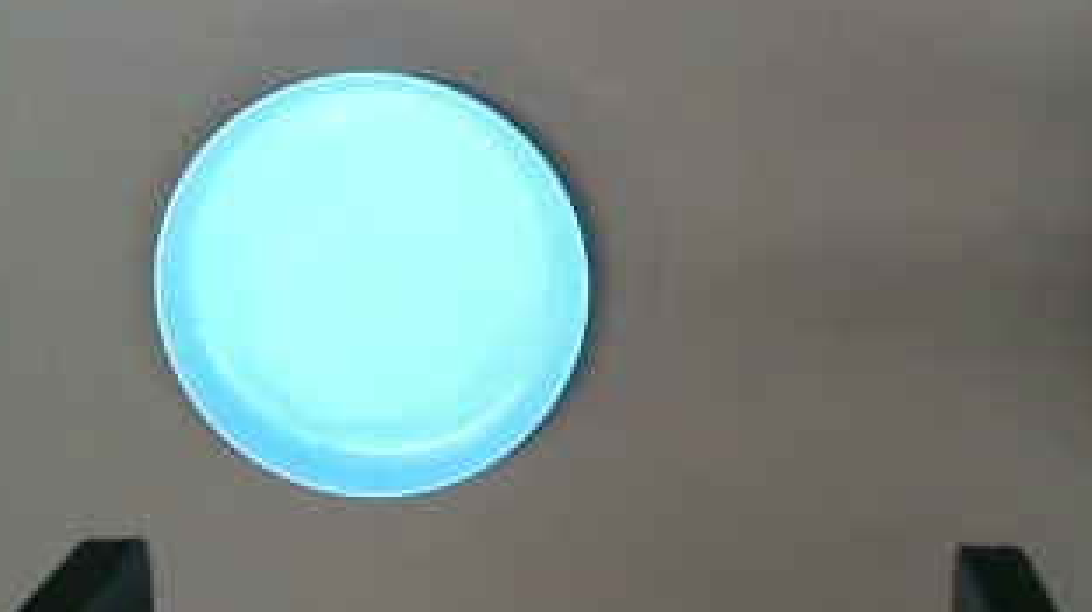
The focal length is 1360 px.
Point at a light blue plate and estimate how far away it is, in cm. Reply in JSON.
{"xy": [372, 250], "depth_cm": 59.4}
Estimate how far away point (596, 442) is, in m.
0.61
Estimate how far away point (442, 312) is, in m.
0.60
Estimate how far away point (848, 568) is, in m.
0.61
